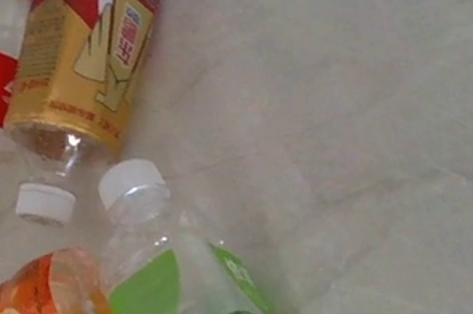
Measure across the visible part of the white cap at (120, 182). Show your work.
Real span: about 3.0 cm
Opposite edges: (100, 191), (156, 167)
Span in the image = sqrt((156 - 100)^2 + (191 - 167)^2) = 61 px
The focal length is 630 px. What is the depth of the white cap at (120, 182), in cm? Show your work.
Depth = focal length * real span / span in the image = 630 * 3.0 / 61 = 31.0 cm
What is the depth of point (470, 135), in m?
0.269
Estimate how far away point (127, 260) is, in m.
0.275
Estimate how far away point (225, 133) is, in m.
0.336
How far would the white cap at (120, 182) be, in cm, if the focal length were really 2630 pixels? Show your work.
Depth = focal length * real span / span in the image = 2630 * 3.0 / 61 = 129.3 cm
